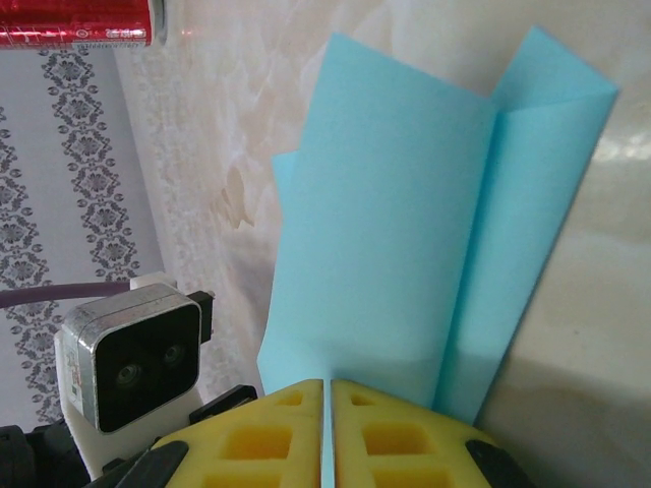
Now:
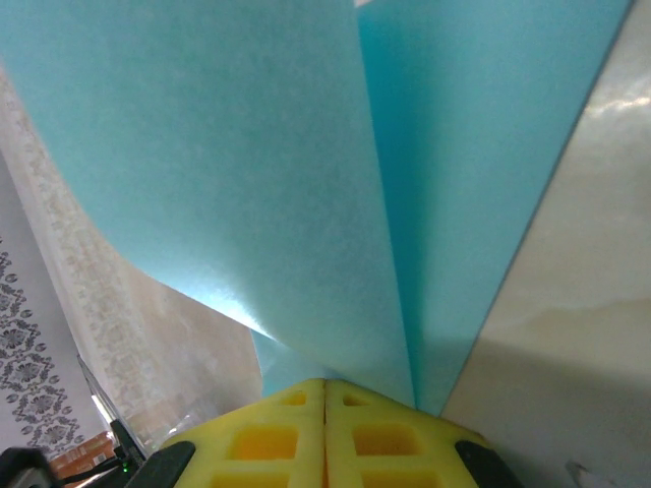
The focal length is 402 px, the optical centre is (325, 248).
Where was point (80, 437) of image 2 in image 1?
hidden
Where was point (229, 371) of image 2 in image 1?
hidden
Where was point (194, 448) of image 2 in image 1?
on the gripper
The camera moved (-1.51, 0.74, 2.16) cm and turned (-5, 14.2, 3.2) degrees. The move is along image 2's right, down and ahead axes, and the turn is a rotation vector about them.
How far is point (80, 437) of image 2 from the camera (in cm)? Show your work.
In image 1: hidden, so can't triangulate
Estimated depth ~ 67.2 cm
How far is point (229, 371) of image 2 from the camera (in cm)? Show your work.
In image 1: hidden, so can't triangulate
Estimated depth ~ 14.3 cm
